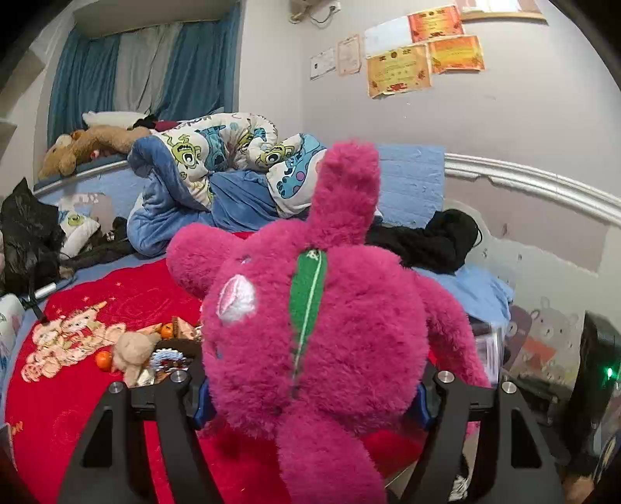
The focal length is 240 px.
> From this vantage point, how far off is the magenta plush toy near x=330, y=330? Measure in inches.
2.7
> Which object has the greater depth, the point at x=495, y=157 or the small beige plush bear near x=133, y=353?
point at x=495, y=157
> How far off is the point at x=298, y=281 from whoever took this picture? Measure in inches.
3.0
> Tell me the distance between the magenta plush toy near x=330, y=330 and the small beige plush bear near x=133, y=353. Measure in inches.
15.0
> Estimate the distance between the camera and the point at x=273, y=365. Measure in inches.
2.6
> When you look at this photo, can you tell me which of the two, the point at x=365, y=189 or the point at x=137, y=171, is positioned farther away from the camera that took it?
point at x=137, y=171
